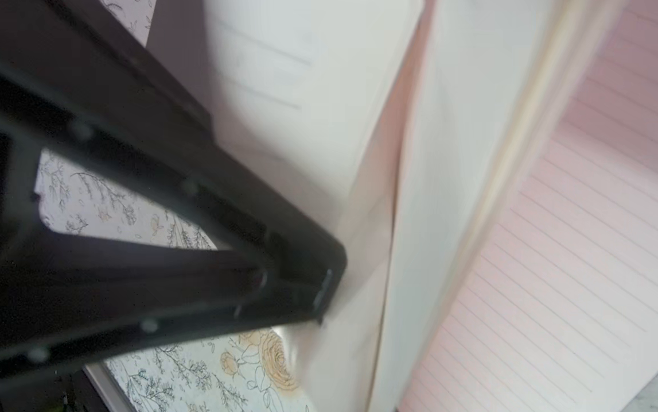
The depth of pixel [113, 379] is 0.426 m.
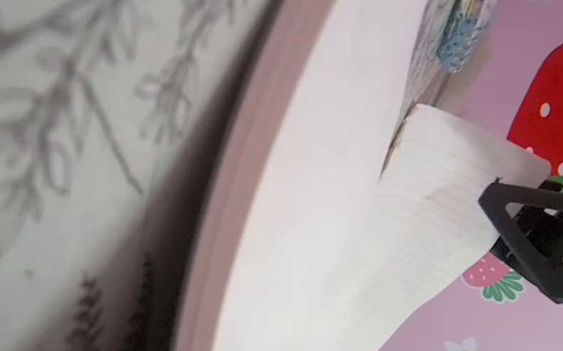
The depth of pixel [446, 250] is 0.336 m.
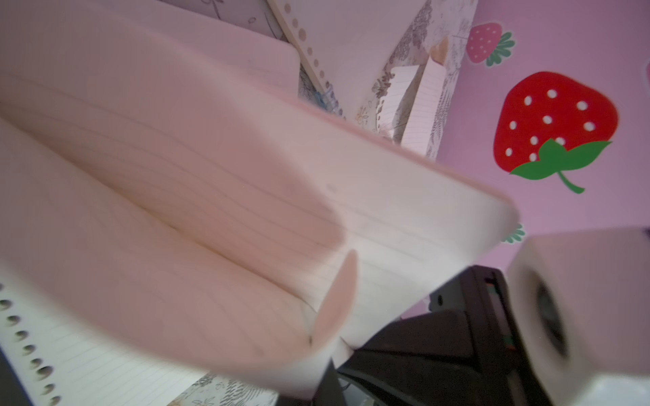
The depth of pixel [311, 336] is 0.079 m.
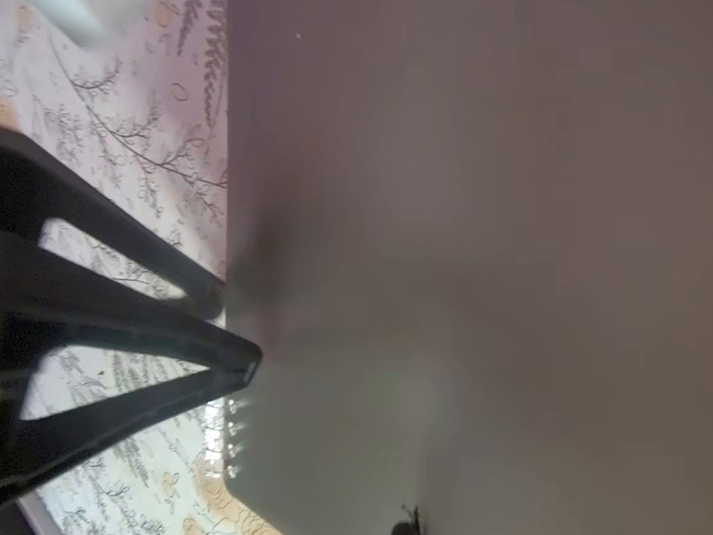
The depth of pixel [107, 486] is 0.288 m.
